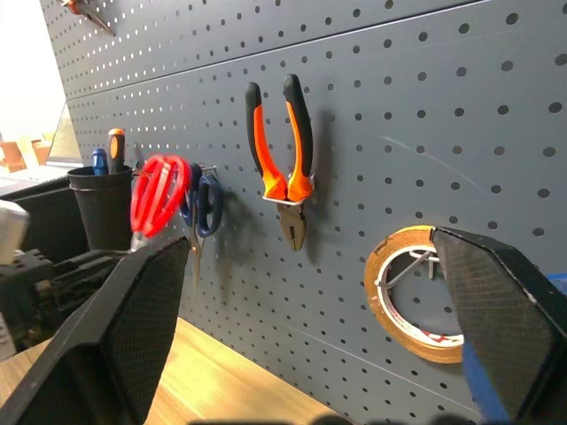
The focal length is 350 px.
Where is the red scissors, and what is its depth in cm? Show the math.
Pixel: (152, 210)
Opposite edges: (140, 231), (175, 156)
Size in pixels = √((175 − 140)² + (231 − 156)²) = 83 px
Physical size ≈ 9.1 cm
Distance = focal length × physical size / size in pixels = 350 × 9.1 / 83 = 38.4 cm
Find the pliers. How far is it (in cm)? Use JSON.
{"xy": [288, 195], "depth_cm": 28.0}
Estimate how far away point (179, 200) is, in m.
0.369
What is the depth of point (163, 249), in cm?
8.6
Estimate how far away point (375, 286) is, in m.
0.275
